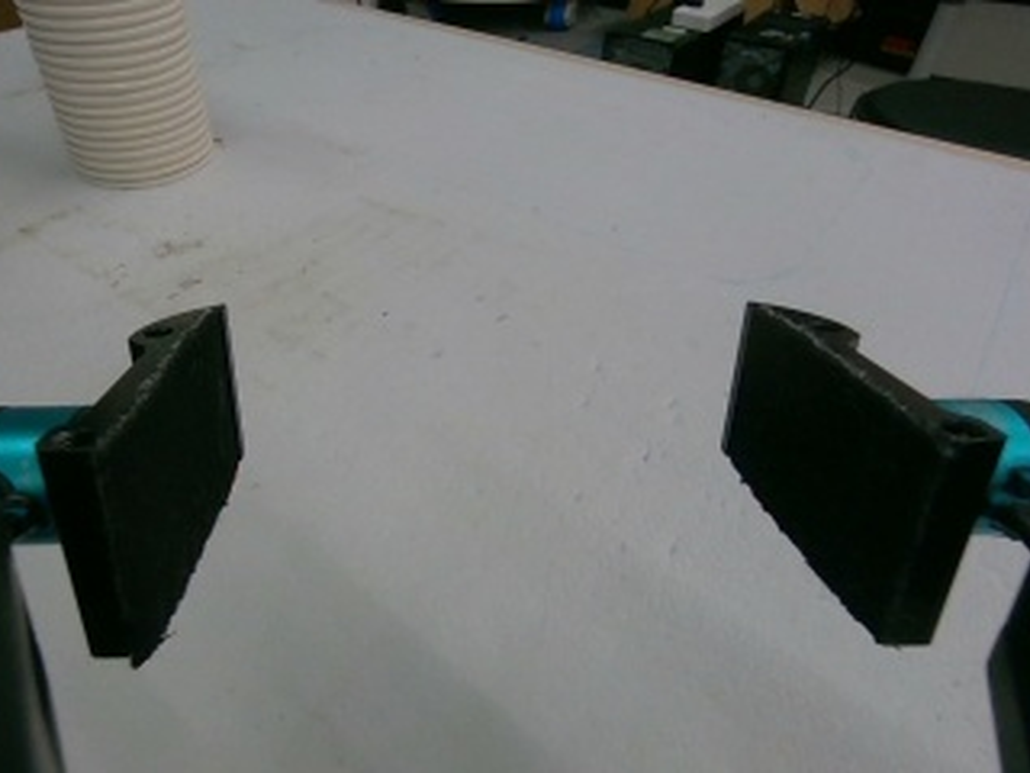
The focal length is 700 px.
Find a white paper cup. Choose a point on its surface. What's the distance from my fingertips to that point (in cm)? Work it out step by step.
Where the fingertips would meet: pixel (483, 426), depth ≈ 11.2 cm
White paper cup: pixel (107, 43), depth ≈ 30.6 cm
Forward = object depth - fingertip depth = 30.6 - 11.2 = 19.4 cm
Right of the fingertips ≈ -15.0 cm
Down from the fingertips ≈ -15.7 cm
Distance = √(forward² + right² + down²) = √(19.4² + (-15.0)² + (-15.7)²) = 29.1 cm
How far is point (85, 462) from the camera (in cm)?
6.8
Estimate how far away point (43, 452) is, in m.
0.068
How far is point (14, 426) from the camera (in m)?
0.081
